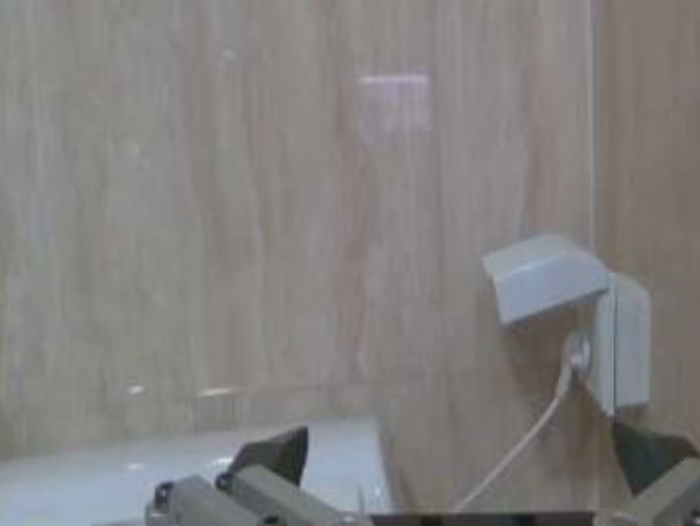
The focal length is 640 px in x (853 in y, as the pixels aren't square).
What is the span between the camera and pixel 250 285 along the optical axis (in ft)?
2.06

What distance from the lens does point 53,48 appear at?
640 millimetres

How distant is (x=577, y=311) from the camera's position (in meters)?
0.59

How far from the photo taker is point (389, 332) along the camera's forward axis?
62.1cm

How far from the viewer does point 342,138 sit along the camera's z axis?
623mm

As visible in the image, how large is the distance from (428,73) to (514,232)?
0.480ft

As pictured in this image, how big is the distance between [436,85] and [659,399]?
312mm

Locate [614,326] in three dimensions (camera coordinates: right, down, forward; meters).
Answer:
(0.242, 0.044, 0.548)

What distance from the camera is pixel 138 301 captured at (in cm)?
63.6

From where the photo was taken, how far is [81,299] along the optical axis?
2.098 feet

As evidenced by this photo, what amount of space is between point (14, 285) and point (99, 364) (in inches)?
3.83

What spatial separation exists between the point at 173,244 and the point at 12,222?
0.493 ft

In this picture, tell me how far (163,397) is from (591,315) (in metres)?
0.41

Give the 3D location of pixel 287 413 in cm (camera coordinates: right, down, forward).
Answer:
(-5.9, 11.0, 63.1)

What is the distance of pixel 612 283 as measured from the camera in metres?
0.55

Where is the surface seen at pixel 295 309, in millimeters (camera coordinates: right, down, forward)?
(-51, 33, 626)

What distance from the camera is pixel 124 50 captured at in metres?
0.64

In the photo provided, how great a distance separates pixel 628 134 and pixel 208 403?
458 mm
